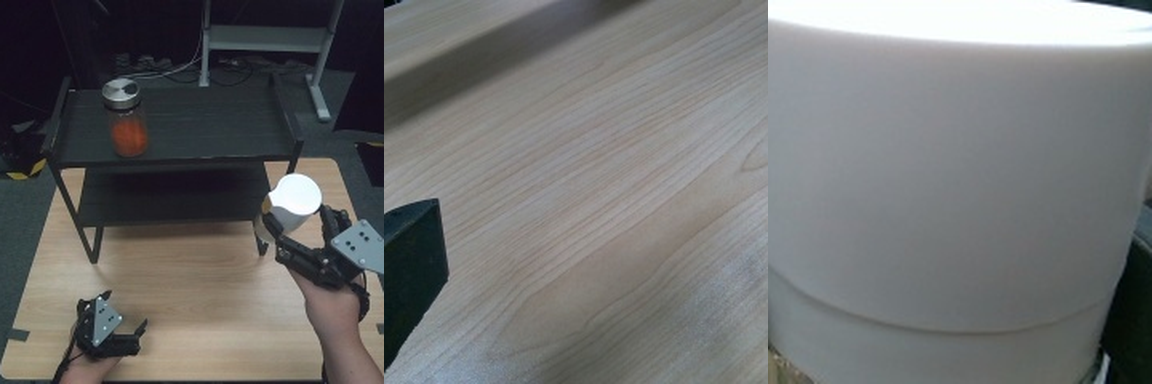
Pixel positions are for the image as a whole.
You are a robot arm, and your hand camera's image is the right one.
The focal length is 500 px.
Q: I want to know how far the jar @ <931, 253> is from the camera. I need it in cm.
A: 5.8
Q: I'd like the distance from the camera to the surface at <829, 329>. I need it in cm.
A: 6.5
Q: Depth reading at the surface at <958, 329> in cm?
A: 6.3
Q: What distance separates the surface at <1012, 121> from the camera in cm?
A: 5.4
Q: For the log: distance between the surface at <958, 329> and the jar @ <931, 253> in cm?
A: 1.1
